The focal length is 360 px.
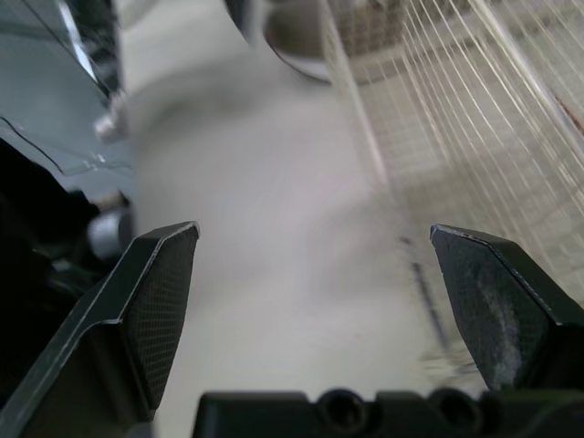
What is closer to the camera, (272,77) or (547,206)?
(547,206)

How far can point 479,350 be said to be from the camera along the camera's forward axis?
0.255ft

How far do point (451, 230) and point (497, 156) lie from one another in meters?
0.227

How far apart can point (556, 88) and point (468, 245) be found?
302 millimetres

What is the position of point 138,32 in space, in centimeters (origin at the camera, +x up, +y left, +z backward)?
(22.4, 18.3, -42.9)

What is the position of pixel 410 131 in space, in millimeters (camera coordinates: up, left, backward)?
(74, -103, -304)

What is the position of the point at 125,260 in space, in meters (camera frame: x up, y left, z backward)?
(-0.008, 0.033, -0.071)

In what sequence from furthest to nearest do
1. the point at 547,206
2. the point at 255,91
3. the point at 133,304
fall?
the point at 255,91, the point at 547,206, the point at 133,304

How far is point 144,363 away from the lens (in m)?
0.066

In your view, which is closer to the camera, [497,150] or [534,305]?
[534,305]

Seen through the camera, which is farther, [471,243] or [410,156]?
[410,156]

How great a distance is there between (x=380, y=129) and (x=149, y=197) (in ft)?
0.721

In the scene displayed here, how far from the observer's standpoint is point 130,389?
0.065 metres

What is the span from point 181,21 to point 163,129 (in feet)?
0.512

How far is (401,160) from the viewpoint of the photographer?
0.972 feet

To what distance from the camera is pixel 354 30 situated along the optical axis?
0.295 meters

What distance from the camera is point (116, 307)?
2.38 inches

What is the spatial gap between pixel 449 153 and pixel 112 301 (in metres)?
0.286

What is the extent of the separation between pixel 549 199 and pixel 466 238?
22.5cm

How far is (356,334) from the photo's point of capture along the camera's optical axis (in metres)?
0.250

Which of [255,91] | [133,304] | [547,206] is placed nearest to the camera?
[133,304]

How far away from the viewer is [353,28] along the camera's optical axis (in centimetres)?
29.3

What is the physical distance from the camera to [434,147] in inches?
11.56
